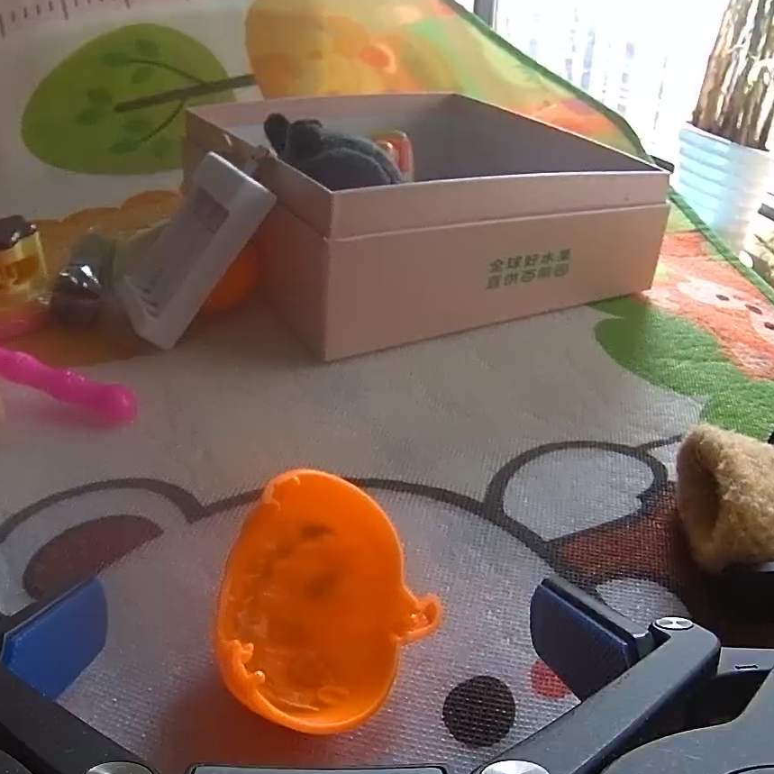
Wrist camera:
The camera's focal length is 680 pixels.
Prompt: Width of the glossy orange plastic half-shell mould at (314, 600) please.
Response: Around 46 mm across.

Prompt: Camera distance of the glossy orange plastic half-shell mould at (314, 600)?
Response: It's about 152 mm away.

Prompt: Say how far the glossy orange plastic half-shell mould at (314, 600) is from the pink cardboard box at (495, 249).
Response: Somewhere around 176 mm.

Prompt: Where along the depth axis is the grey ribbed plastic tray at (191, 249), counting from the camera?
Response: The camera is 259 mm from the grey ribbed plastic tray at (191, 249).

